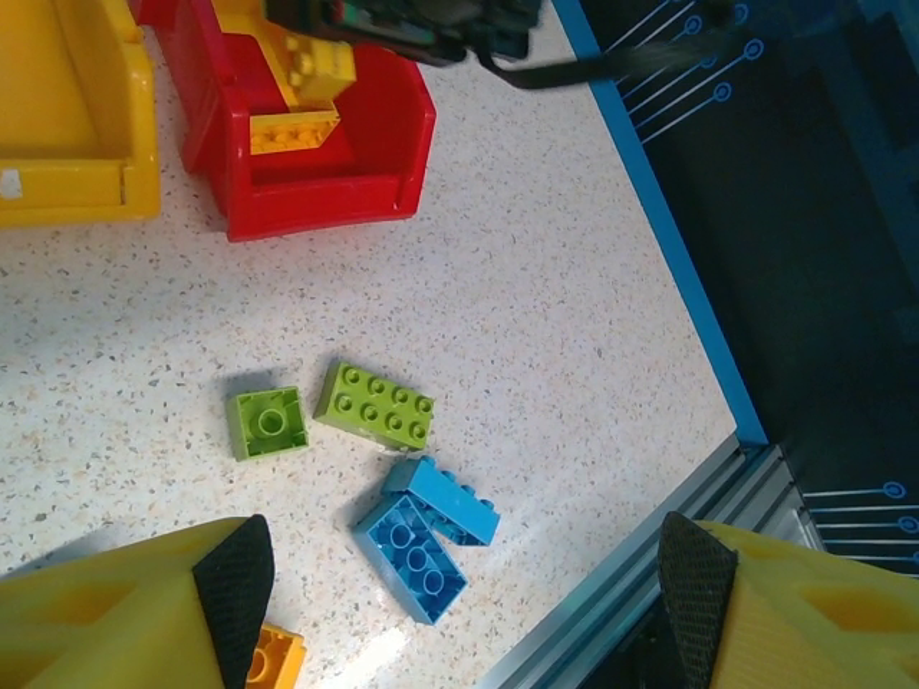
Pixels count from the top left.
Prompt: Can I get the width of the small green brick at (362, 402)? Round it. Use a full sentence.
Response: Side to side, the width of the small green brick at (362, 402) is about 0.03 m.

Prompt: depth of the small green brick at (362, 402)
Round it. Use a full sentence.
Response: From where the picture was taken, the small green brick at (362, 402) is about 0.31 m away.

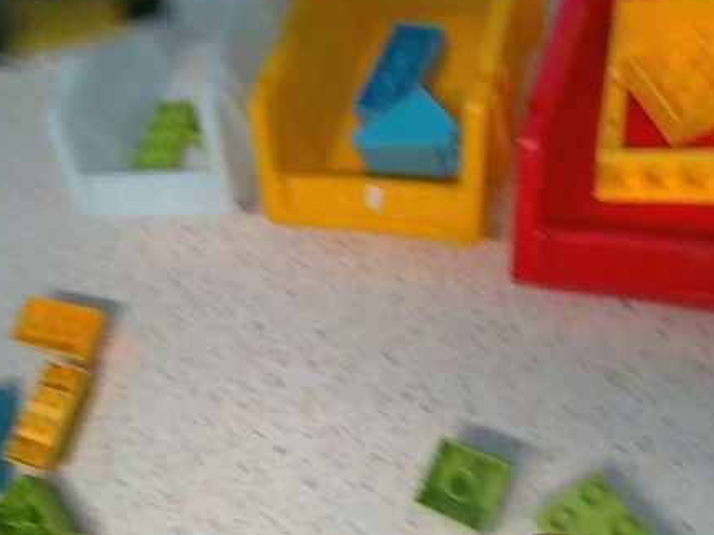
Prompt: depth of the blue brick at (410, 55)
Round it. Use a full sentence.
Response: From where the picture was taken, the blue brick at (410, 55) is about 0.37 m away.

